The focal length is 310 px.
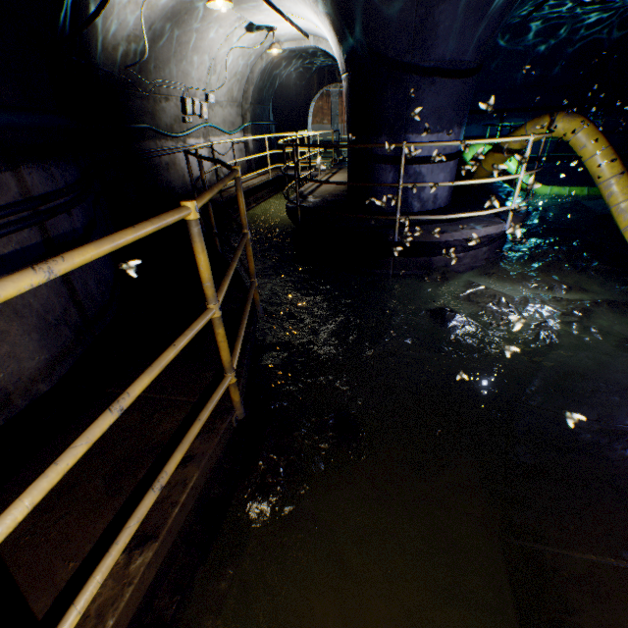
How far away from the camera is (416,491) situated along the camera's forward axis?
2469mm

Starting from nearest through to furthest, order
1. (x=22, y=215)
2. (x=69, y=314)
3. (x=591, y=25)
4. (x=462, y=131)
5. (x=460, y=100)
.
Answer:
(x=22, y=215), (x=69, y=314), (x=460, y=100), (x=462, y=131), (x=591, y=25)

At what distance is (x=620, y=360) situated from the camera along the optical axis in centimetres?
339

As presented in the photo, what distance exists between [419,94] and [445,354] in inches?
162

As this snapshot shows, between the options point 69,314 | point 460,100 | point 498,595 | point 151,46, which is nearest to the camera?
point 498,595

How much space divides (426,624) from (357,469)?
3.28 ft

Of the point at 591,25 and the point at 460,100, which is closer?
the point at 460,100

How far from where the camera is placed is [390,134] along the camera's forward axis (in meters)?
5.35

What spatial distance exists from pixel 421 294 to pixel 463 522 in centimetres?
329

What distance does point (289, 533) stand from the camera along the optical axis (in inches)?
88.7

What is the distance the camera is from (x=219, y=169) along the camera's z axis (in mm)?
10398

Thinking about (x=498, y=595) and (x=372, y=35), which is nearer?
(x=498, y=595)

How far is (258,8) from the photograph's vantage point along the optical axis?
6.95 metres

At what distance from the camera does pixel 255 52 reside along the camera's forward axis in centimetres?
996

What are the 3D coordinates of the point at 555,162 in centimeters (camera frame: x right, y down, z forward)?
(834, -523, 1083)

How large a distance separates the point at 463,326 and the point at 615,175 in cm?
419

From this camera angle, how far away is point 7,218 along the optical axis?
6.44 ft

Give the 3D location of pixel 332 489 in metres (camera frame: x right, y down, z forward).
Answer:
(0.15, 1.40, 2.51)

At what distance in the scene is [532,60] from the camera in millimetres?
10219

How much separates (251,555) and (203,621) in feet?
1.41

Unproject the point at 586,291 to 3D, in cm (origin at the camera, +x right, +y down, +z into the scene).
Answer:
(398, -32, 459)

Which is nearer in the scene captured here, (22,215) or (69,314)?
(22,215)

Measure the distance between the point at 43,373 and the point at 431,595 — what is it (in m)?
2.91
